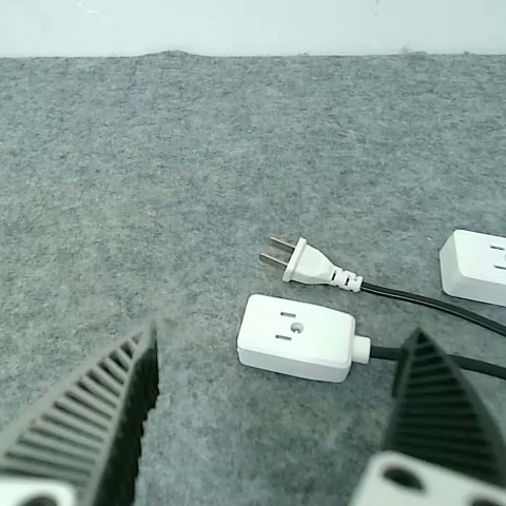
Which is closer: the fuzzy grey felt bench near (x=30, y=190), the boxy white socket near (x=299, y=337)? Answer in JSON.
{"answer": "boxy white socket"}

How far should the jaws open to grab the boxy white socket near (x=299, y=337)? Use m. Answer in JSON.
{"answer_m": 0.034}

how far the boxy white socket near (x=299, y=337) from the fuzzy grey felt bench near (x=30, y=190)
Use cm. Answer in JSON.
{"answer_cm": 19.8}

